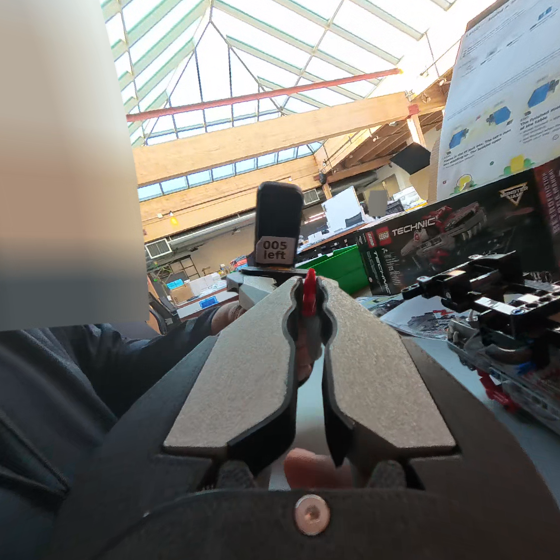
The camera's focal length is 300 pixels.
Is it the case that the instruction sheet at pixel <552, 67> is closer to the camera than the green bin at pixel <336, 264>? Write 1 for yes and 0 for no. 1
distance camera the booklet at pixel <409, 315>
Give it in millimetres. 394 mm
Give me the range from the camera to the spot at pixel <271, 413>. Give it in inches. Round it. 3 in
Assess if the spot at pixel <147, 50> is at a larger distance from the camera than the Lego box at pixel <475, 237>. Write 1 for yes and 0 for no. 1
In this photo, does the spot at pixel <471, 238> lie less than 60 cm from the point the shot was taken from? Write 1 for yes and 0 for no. 1
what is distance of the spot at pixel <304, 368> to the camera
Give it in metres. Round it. 0.27 m
